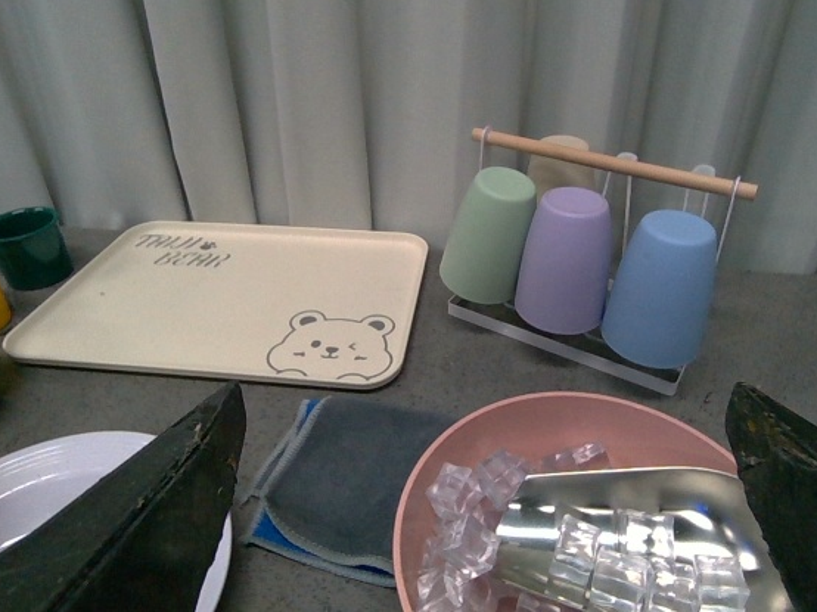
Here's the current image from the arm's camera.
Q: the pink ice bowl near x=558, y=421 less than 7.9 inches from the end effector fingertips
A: nope
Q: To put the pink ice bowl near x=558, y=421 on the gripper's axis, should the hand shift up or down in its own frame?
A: down
